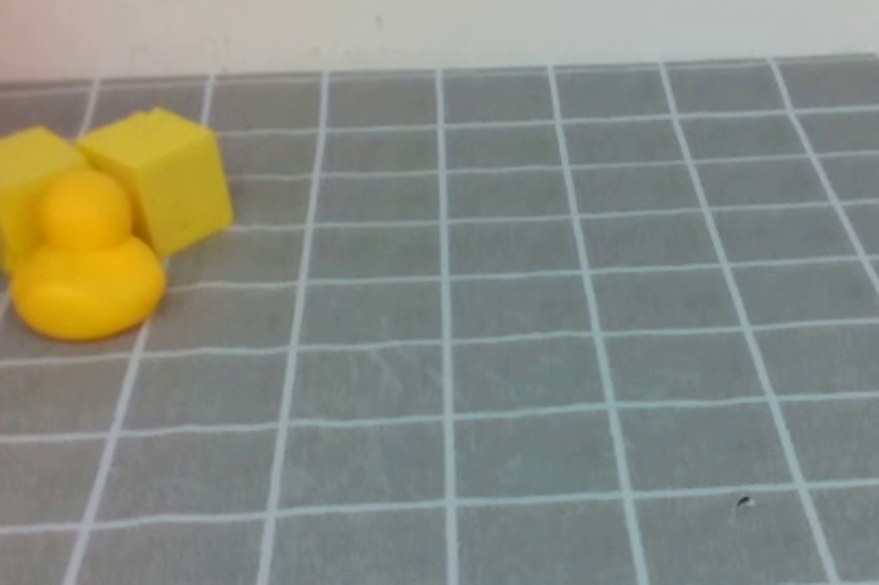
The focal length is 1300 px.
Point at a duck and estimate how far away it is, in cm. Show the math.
Location: (93, 283)
Opposite edges: (44, 193), (110, 335)
Apparent size = √((110 − 44)² + (335 − 193)²) = 157 px
Actual size ≈ 4.9 cm
Distance = focal length × actual size / apparent size = 1300 × 4.9 / 157 = 40.6 cm
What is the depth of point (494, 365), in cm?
42.6
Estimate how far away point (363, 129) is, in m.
0.556
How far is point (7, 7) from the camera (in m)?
0.563
